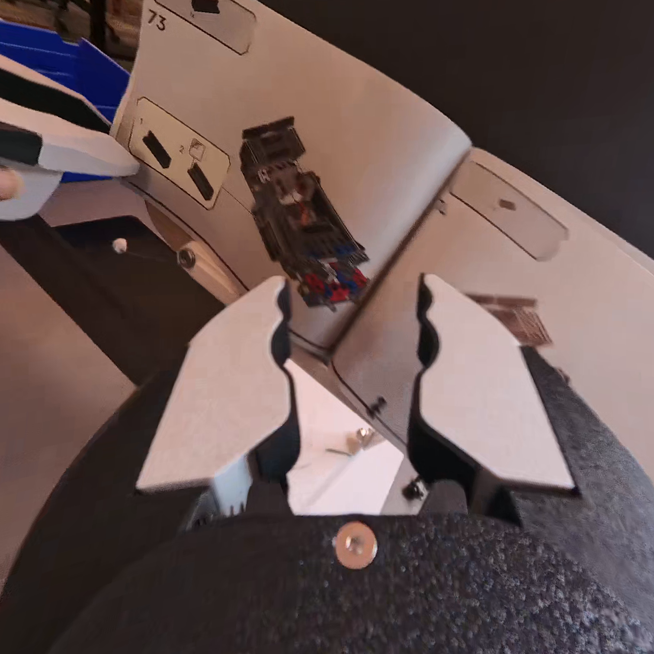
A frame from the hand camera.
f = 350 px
Tell me the distance from the viewpoint to the point at 155,185. Answer: Approx. 20.9 centimeters.
distance camera the point at 94,223 Answer: Approx. 42.3 centimeters.
Along the viewing direction, how far away is the point at 493,11? Answer: Approx. 13.4 centimeters.
Give the depth of the point at 5,238 relative to the camera. Answer: Approx. 36.5 centimeters.
Let me check the distance from the point at 280,111 to the point at 155,185. Answer: Approx. 9.4 centimeters.
